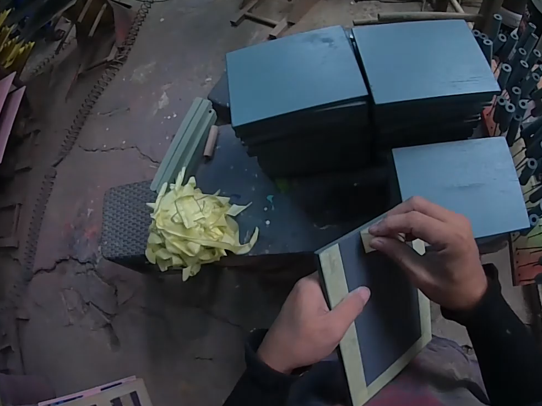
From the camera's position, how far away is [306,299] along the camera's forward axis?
28.7 cm

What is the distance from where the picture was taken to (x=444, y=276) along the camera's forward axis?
0.255 meters

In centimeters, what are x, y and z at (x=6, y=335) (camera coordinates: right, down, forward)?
(-203.8, 100.0, 184.8)

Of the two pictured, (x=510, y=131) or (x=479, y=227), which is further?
(x=510, y=131)

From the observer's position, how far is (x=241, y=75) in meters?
0.518

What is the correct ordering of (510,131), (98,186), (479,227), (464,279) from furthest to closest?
(98,186)
(510,131)
(479,227)
(464,279)

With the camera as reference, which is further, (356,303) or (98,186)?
(98,186)

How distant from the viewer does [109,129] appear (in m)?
2.177

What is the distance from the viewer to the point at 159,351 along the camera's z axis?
1578 mm

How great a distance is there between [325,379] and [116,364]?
1.779 m

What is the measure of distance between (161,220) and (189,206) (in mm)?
59

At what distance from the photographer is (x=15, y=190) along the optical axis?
86.94 inches

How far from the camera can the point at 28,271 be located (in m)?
2.010

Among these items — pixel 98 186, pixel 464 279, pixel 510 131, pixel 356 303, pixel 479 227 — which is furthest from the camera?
pixel 98 186

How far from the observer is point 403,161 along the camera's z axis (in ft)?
1.573

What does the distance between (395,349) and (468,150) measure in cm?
32.6

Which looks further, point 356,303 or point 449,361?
point 449,361

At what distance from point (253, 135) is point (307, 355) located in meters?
0.360

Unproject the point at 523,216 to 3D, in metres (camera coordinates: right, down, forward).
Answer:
(0.383, 0.019, 0.410)

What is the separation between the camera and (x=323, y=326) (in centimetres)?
26.7

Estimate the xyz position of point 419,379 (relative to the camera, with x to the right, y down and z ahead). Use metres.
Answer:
(0.184, 0.220, 0.350)

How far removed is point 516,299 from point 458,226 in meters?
1.400

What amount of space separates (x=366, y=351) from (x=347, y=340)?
3.7 cm
